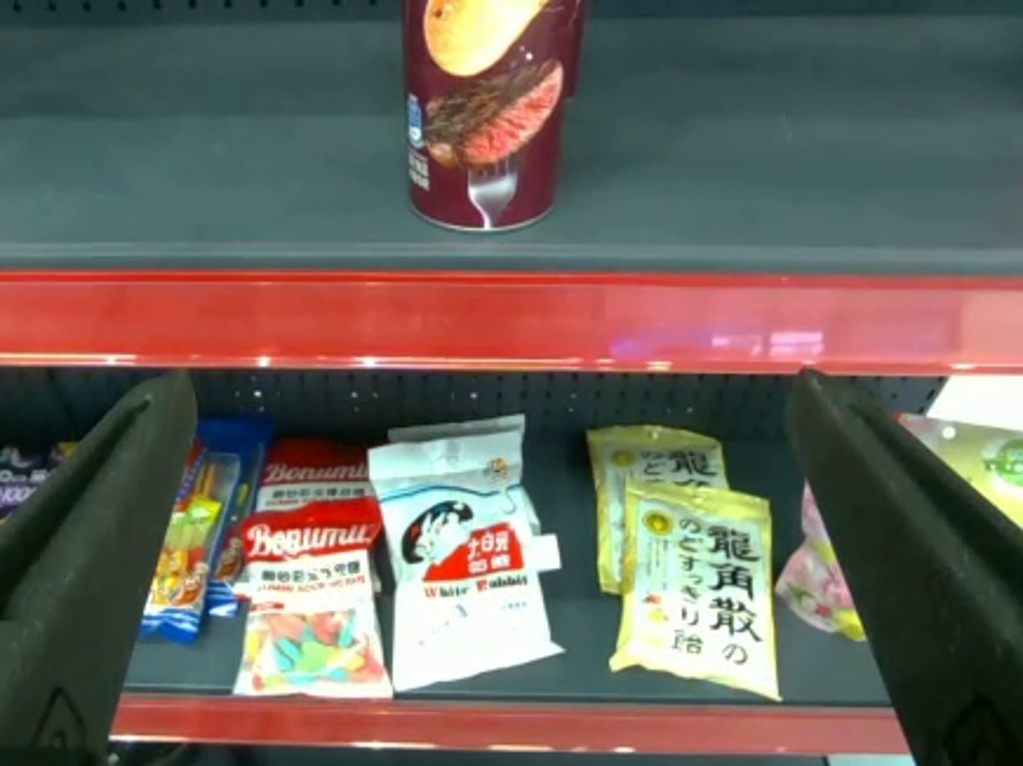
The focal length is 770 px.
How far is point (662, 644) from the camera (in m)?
0.615
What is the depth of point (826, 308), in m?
0.310
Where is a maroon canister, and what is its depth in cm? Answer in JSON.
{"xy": [490, 118], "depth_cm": 28.9}
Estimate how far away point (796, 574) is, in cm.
64.6
